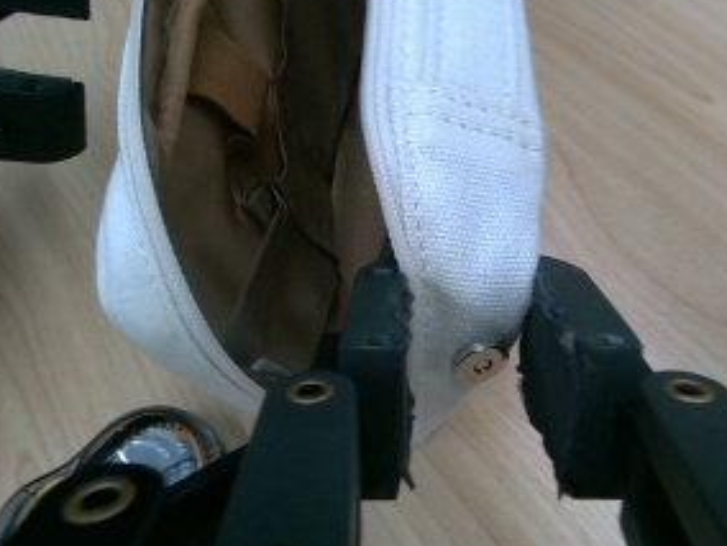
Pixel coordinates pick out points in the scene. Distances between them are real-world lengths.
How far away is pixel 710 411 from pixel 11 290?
261 mm

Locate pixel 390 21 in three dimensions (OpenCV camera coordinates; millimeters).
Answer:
(4, -39, 86)

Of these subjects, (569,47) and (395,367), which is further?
(569,47)

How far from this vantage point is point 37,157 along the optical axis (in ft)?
0.511

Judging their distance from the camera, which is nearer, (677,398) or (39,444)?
(677,398)

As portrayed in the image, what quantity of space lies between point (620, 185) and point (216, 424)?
166mm

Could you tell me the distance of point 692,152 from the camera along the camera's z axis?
193 millimetres

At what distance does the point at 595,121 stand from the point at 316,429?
191mm

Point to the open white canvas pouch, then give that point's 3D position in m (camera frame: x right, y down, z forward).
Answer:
[456, 126], at (0.015, -0.023, 0.085)

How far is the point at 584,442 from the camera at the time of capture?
0.240 feet

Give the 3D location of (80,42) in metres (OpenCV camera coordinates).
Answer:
(-0.152, -0.125, 0.316)

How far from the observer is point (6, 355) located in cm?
23.1

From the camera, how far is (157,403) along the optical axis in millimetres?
204

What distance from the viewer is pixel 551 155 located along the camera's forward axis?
0.684 ft

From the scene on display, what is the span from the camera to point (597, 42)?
0.748ft

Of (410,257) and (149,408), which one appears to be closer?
(410,257)

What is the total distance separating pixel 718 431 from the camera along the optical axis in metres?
0.059

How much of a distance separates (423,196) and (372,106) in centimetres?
1.6
